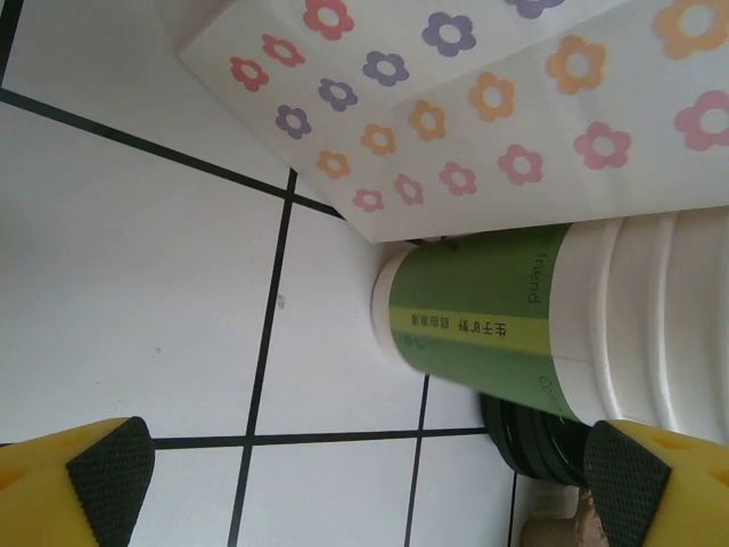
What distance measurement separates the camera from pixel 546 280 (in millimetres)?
142

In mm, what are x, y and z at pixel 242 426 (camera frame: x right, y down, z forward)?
(-47, 59, 175)

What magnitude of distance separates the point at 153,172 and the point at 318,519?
158mm

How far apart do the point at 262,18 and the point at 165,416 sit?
0.133 meters

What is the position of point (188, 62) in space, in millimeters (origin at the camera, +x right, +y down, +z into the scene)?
(-62, -77, 160)

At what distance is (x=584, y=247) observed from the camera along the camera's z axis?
0.440 ft

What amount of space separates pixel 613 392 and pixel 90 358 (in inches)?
6.37

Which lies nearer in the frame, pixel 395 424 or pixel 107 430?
pixel 107 430

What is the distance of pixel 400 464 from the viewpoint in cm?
23.0

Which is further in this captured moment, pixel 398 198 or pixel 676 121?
pixel 398 198

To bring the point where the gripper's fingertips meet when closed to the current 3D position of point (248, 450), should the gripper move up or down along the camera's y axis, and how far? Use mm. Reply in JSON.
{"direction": "down", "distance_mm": 35}

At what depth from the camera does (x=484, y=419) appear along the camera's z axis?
0.893 feet

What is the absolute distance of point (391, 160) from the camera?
0.167 m

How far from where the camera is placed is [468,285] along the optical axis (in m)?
0.170

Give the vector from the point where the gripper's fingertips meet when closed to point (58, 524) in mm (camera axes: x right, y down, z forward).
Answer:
(-48, 4, -25)

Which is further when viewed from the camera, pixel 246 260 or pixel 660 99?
pixel 246 260

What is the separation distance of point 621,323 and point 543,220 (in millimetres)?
41

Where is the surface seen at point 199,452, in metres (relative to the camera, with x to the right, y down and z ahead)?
(-0.060, 0.065, 0.164)

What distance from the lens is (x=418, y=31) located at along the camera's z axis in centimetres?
11.7

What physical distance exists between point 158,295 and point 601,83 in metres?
0.147

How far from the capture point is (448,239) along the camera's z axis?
0.196 meters

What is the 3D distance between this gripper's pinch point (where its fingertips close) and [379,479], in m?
0.143

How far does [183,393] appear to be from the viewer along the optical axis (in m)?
0.161

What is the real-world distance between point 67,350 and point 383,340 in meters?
0.131

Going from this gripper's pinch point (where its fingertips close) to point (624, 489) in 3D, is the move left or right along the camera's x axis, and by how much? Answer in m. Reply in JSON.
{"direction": "right", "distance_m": 0.047}

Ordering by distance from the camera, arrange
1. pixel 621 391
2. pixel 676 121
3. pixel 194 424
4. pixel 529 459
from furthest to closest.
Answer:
pixel 529 459 > pixel 194 424 > pixel 621 391 > pixel 676 121

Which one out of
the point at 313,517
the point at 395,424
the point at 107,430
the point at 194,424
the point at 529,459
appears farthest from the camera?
the point at 529,459
